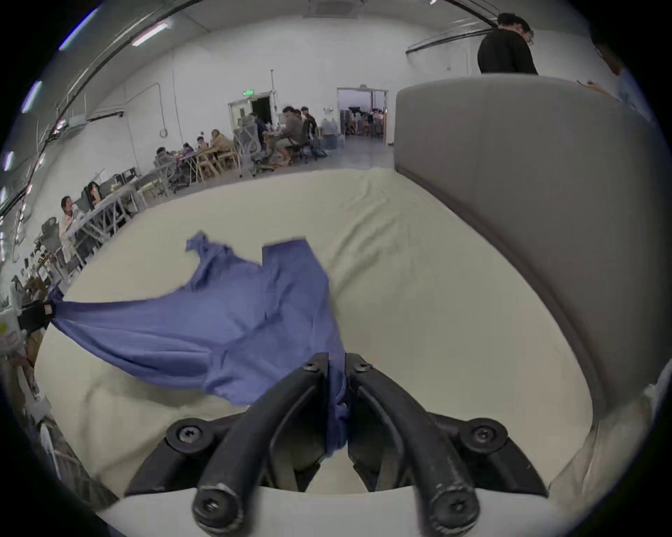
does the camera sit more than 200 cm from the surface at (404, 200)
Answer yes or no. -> No.
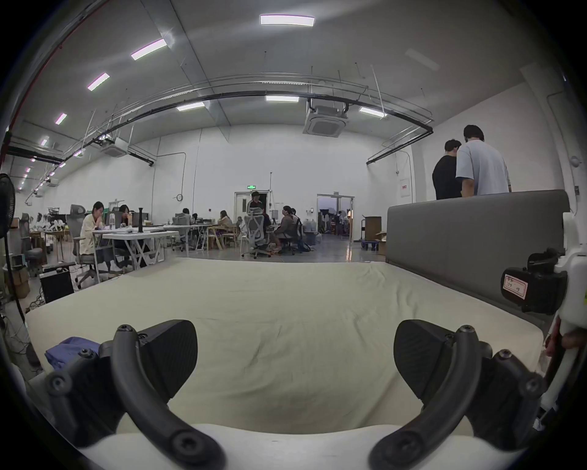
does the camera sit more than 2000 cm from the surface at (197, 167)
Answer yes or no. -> No.
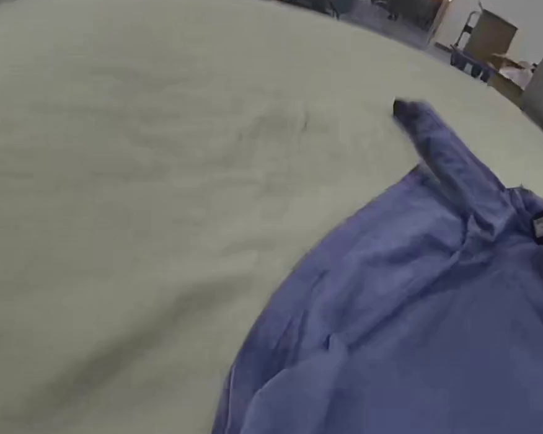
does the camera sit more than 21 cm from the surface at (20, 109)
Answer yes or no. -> Yes.
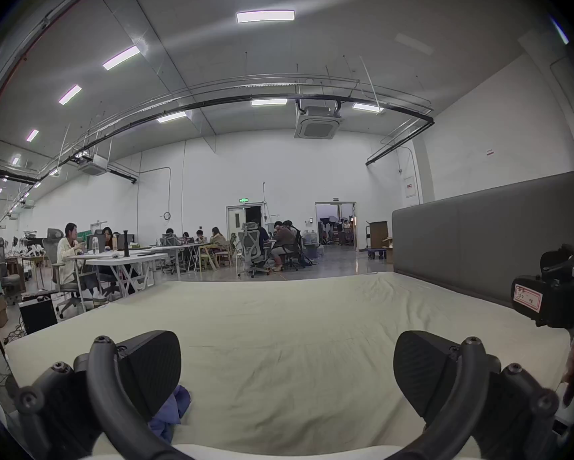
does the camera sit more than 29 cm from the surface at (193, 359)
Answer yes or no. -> Yes.
